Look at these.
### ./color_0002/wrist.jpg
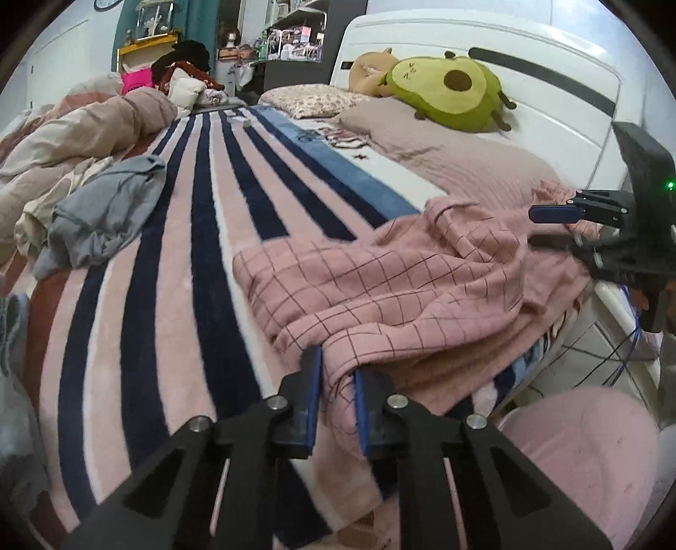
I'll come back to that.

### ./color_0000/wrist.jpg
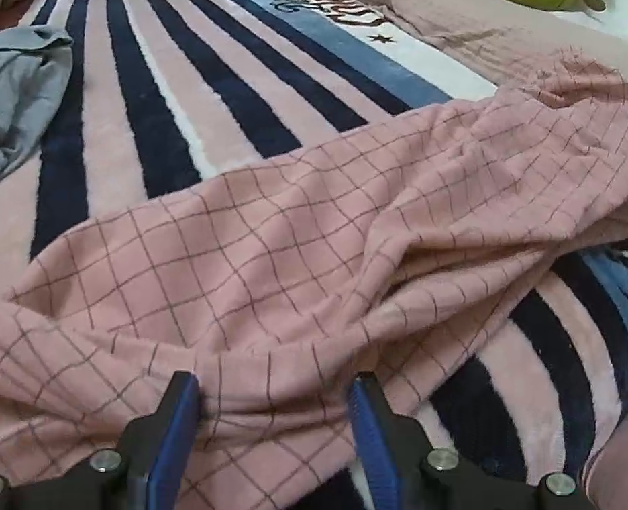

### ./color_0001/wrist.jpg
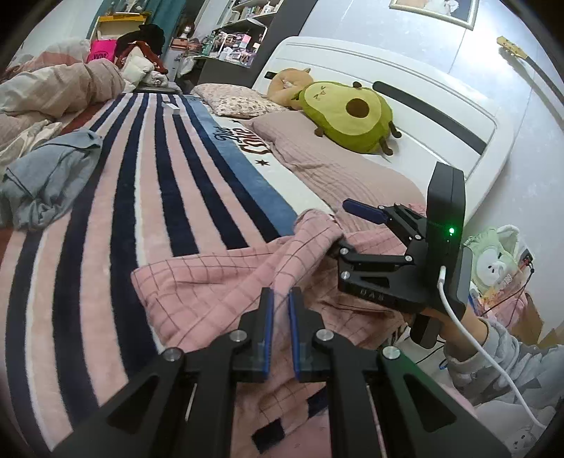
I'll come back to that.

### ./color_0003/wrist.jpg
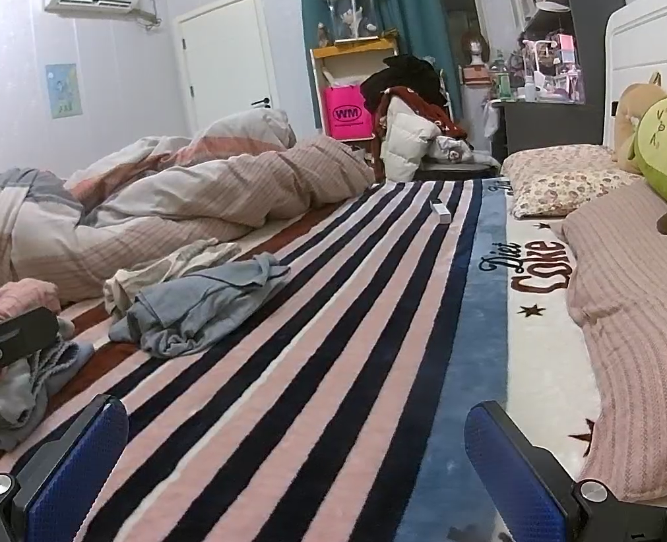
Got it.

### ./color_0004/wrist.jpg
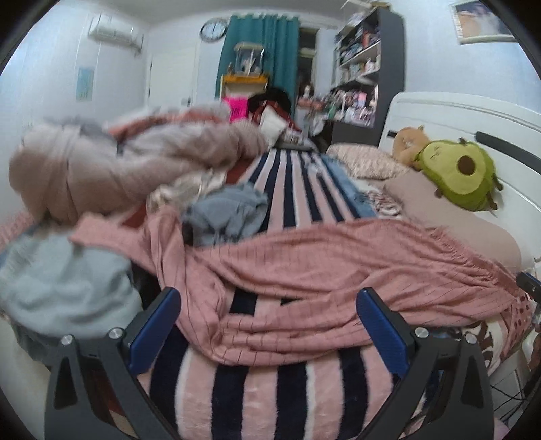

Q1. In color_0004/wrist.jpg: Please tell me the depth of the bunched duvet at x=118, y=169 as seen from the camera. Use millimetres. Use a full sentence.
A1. The depth of the bunched duvet at x=118, y=169 is 419 millimeters.

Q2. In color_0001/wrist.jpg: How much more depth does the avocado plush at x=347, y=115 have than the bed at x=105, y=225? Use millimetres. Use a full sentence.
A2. Depth-wise, the avocado plush at x=347, y=115 exceeds the bed at x=105, y=225 by 437 millimeters.

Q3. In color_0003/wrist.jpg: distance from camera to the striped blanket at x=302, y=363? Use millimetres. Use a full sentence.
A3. Seen from the camera, the striped blanket at x=302, y=363 lies at a depth of 468 millimeters.

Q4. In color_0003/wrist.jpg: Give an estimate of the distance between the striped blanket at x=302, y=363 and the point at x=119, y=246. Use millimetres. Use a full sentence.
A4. The actual distance between the striped blanket at x=302, y=363 and the point at x=119, y=246 is close to 505 millimeters.

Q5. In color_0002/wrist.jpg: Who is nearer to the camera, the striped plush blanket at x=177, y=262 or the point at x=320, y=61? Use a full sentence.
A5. In the comparison between the striped plush blanket at x=177, y=262 and the point at x=320, y=61, the closer to the camera is the striped plush blanket at x=177, y=262.

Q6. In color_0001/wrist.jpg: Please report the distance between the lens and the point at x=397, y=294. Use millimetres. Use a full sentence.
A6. The camera is separated from the point at x=397, y=294 by 149 millimeters.

